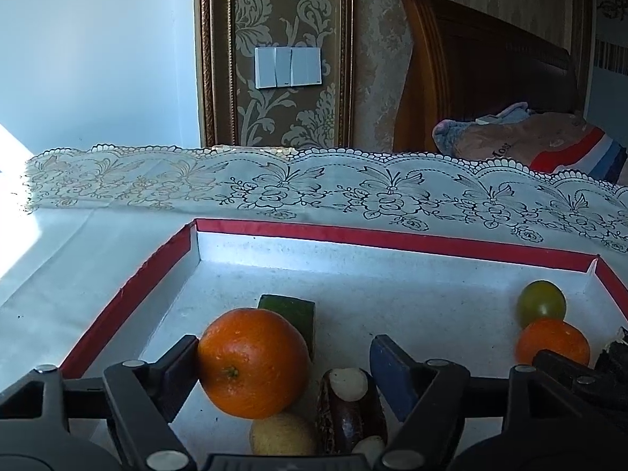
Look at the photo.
Input: With x increasing rightward in the image, would sorting the list [the orange at (253, 358), the green fruit at (542, 300)] by descending x leave it unchanged?
(A) yes
(B) no
Output: B
Input: If the wrist turned the camera toward the green fruit at (542, 300), would it be turning left or right?
(A) right
(B) left
Output: A
Input: If the lens is focused on the orange at (253, 358), should I tell the photographer to turn the focus nearer or farther to sharpen the green fruit at (542, 300)?
(A) farther
(B) nearer
Output: A
